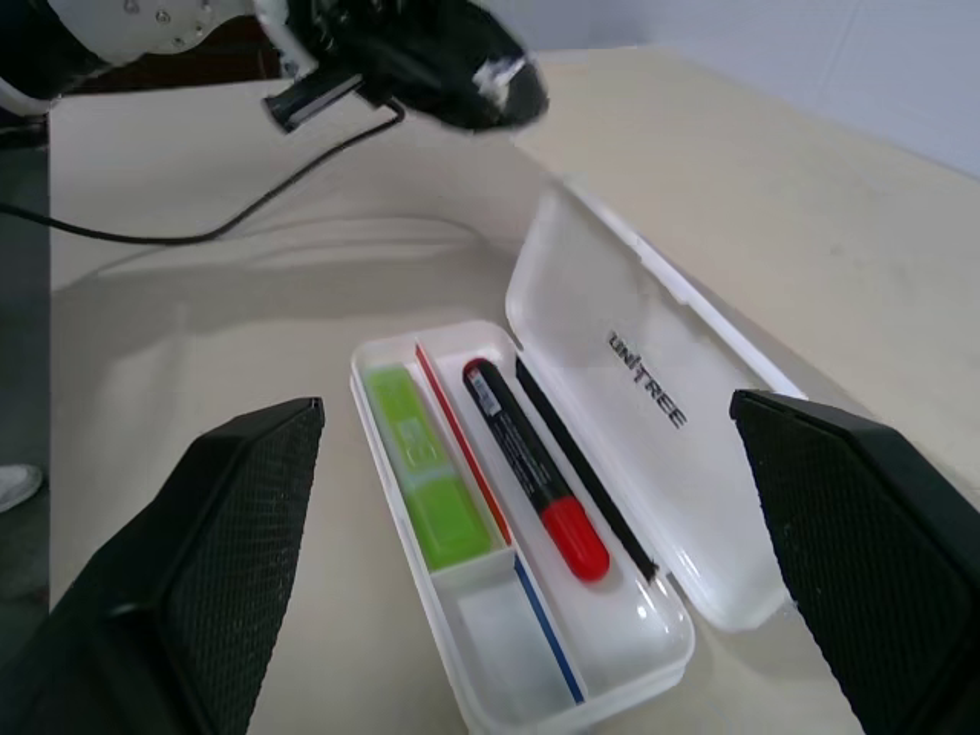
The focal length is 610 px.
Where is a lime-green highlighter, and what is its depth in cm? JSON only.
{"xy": [450, 532], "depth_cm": 23.9}
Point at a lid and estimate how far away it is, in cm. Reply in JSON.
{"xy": [634, 359], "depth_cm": 25.2}
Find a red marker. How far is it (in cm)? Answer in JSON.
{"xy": [567, 521], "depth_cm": 24.2}
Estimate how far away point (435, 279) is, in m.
0.395
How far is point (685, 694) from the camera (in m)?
0.207
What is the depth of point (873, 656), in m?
0.066
